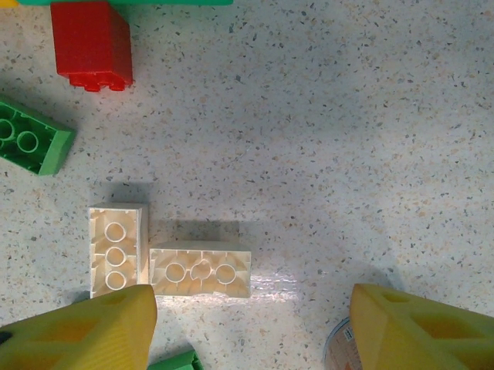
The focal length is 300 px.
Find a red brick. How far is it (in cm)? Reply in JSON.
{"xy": [91, 44], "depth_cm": 16.6}
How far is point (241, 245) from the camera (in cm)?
20.4
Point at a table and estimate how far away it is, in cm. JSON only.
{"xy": [371, 138], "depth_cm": 20.3}
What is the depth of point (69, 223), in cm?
21.1
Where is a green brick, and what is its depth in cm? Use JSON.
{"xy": [31, 138], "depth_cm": 18.7}
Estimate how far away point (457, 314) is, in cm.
6.9
